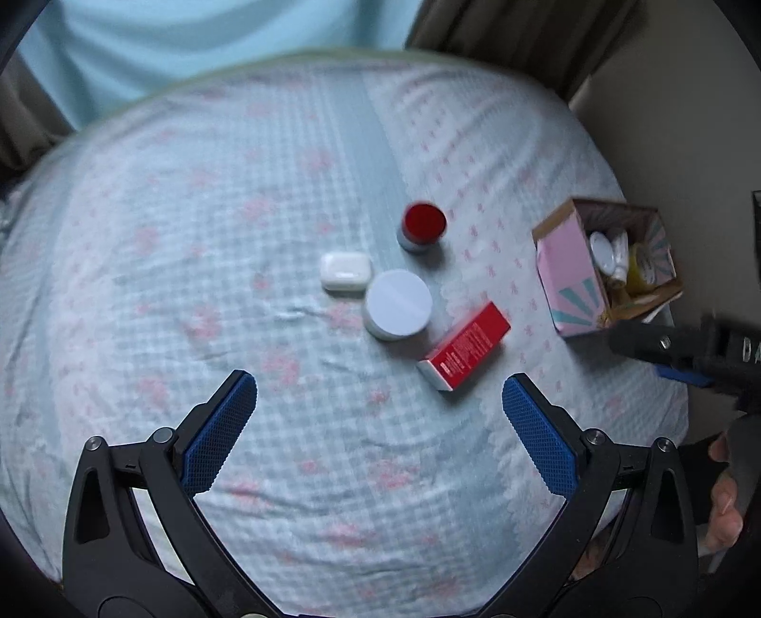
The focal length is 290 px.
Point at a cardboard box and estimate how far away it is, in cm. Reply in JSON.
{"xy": [566, 272], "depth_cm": 33.2}
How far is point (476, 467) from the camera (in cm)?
28.6
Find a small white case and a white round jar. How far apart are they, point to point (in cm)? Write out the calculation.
Small white case: pixel (346, 270), depth ≈ 31.9 cm
White round jar: pixel (398, 304), depth ≈ 29.4 cm
Offset in the image plane ≈ 6.7 cm
Depth offset = 31.9 - 29.4 = 2.5 cm
Total distance = sqrt(offset in the image plane^2 + depth offset^2) = sqrt(6.7^2 + 2.5^2) = 7.2 cm
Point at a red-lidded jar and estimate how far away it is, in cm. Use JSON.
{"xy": [423, 226], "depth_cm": 32.9}
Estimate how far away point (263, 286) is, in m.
0.311
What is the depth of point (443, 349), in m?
0.288
